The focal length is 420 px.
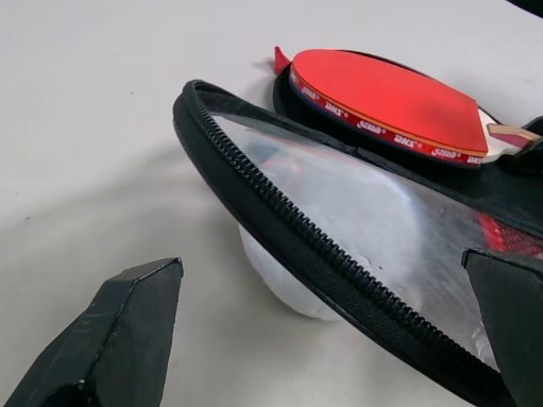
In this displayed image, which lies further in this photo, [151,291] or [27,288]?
[27,288]

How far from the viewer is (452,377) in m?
0.08

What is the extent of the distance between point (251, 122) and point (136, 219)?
0.08 meters

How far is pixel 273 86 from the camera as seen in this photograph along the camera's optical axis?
0.942 feet

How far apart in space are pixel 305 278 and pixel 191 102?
0.182 feet

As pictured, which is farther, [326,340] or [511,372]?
[326,340]

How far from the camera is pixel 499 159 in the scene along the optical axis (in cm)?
27.3

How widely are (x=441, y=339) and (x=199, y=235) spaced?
0.434 feet

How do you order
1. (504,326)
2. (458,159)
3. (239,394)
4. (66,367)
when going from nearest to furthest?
(66,367)
(504,326)
(239,394)
(458,159)

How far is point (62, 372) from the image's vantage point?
0.06 metres

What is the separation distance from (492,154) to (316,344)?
0.17 metres

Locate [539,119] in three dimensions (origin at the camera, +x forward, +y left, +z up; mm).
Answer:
(284, -184, 58)

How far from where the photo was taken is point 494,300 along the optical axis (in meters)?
0.09

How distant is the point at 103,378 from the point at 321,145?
13.4 centimetres

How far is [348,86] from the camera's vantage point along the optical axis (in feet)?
0.86

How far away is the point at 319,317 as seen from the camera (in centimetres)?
16.4

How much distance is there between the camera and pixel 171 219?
203 mm

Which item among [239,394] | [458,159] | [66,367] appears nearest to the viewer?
[66,367]

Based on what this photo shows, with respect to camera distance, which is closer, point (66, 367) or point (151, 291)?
point (66, 367)

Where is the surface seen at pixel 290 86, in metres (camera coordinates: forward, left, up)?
(0.272, -0.012, 0.075)

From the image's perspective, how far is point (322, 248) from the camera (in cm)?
8.9

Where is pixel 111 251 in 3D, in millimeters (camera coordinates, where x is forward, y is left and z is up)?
(185, 70, -21)

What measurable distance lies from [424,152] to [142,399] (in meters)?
0.21
